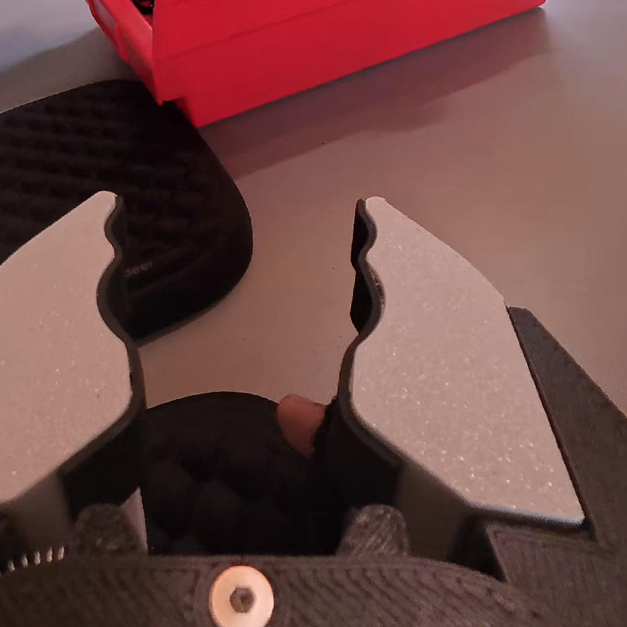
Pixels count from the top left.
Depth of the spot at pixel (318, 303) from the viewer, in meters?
Roughly 0.223 m from the viewpoint.

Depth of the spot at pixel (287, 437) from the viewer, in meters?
Roughly 0.173 m from the viewpoint.

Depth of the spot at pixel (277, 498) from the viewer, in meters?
Roughly 0.160 m from the viewpoint.

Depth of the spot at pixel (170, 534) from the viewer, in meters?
Roughly 0.154 m from the viewpoint.

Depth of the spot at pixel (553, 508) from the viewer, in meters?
Roughly 0.071 m from the viewpoint.

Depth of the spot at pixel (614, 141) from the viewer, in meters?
Roughly 0.280 m from the viewpoint.

